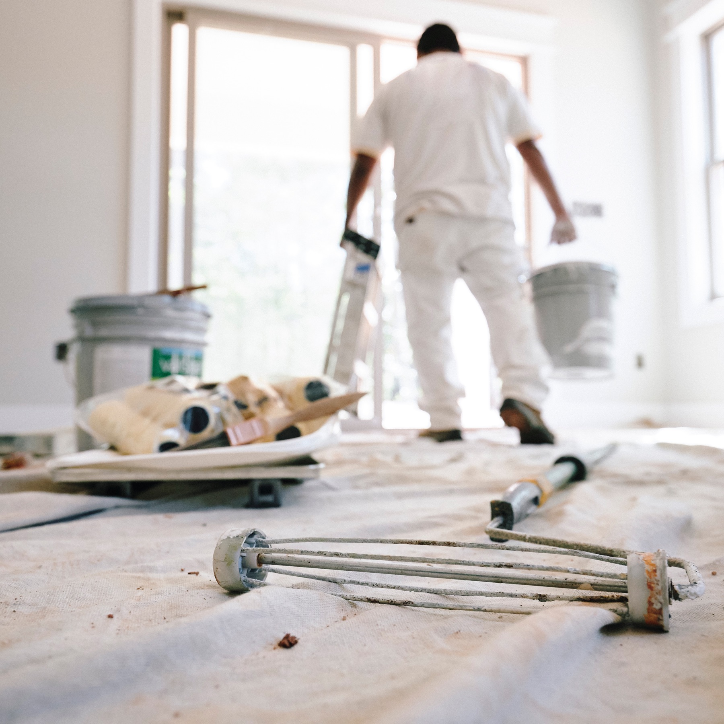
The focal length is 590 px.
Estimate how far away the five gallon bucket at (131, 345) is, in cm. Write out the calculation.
Opposite edges: (76, 345), (206, 345)
Real size across the line of sight ~ 33.3 cm
Size in pixels = 206 - 76 = 130 px
Distance = focal length * real size / size in pixels = 590 * 33.3 / 130 = 151.1 cm
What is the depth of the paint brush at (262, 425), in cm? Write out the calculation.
Opposite edges: (189, 449), (362, 392)
Real size across the line of sight ~ 32.7 cm
Size in pixels = sqrt((362 - 189)**2 + (449 - 392)**2) = 182 px
Distance = focal length * real size / size in pixels = 590 * 32.7 / 182 = 106.0 cm
